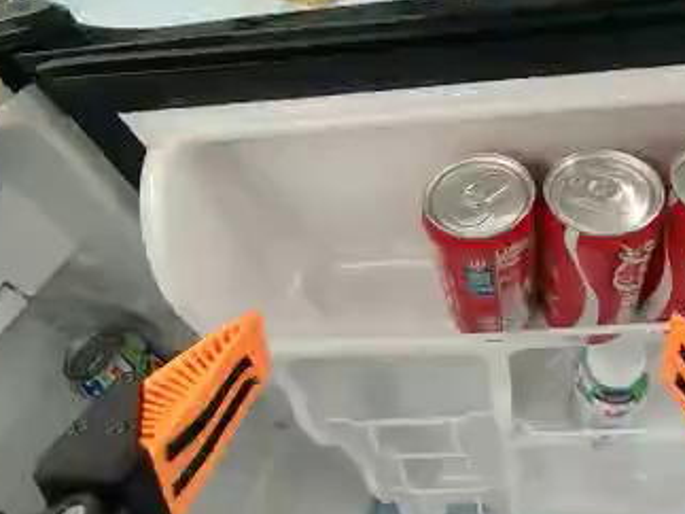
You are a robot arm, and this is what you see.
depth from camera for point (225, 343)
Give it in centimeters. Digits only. 17.2
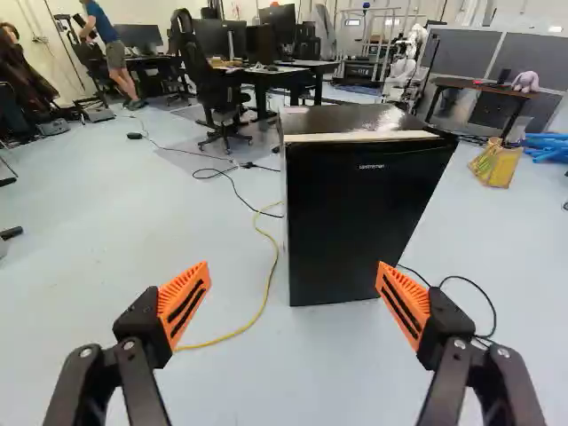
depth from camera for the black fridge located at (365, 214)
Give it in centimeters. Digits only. 69.3
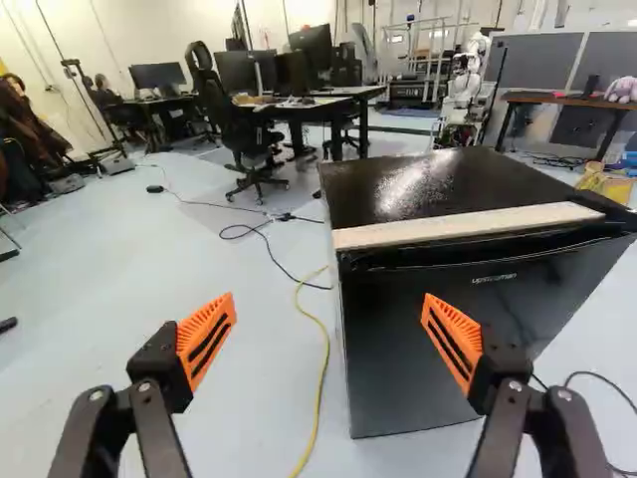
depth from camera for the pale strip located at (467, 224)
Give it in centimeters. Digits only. 36.8
